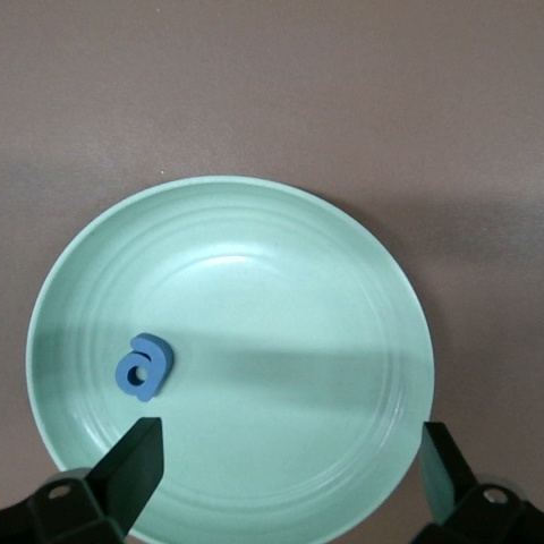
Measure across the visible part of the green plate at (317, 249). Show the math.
Real size ~ 19.7 cm
Opposite edges: (26, 359), (433, 359)
Size in pixels = 433 - 26 = 407 px
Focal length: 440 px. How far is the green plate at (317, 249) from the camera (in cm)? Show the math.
Depth = focal length * real size / size in pixels = 440 * 19.7 / 407 = 21.3 cm
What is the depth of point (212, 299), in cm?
22.9
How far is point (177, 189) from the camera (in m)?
0.199
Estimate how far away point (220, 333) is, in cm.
23.2
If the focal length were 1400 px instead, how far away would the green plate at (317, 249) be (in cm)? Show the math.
Depth = focal length * real size / size in pixels = 1400 * 19.7 / 407 = 67.8 cm
